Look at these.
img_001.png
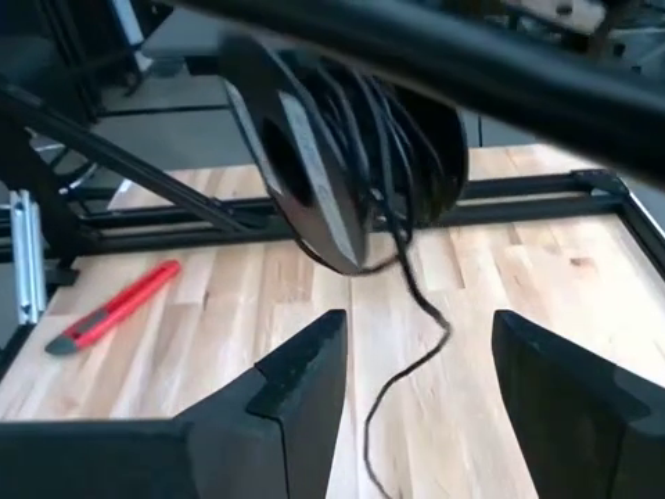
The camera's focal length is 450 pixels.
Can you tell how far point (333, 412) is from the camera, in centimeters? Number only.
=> 8.8
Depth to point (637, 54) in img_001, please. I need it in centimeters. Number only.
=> 269.0
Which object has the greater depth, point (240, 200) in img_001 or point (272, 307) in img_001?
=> point (240, 200) in img_001
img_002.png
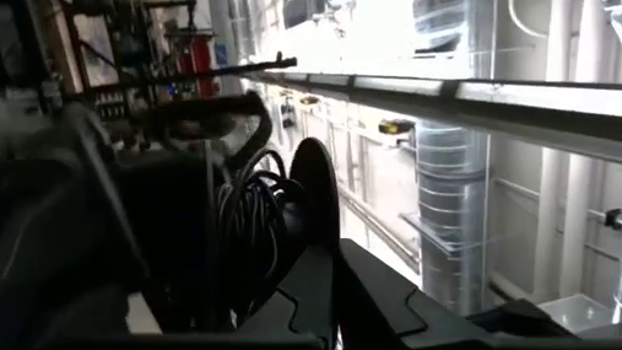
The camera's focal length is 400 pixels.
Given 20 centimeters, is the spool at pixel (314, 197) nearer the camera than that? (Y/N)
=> Y.
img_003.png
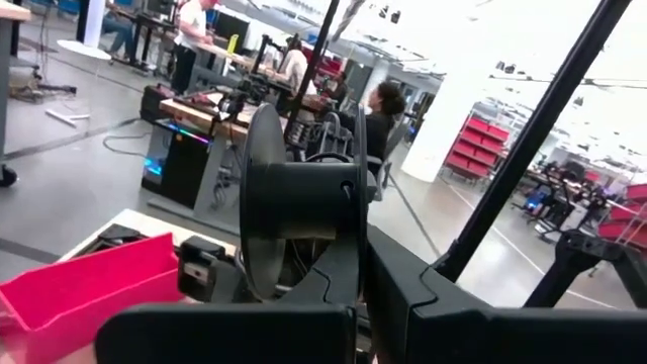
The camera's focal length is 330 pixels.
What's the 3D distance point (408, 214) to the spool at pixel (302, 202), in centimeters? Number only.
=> 429.3
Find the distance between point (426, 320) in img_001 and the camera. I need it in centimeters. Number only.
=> 47.7
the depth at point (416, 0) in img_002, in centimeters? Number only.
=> 255.3
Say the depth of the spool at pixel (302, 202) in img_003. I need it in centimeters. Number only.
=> 12.0
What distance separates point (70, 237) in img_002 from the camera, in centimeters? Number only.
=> 10.9
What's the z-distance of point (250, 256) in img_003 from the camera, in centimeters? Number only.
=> 11.1
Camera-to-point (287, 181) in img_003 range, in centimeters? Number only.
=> 12.1
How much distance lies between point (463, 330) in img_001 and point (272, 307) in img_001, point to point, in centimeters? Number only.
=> 21.6
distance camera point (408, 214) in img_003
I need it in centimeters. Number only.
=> 425.4
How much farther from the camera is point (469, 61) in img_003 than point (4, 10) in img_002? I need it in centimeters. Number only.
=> 482.9
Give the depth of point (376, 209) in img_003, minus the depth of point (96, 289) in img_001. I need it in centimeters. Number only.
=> 341.4
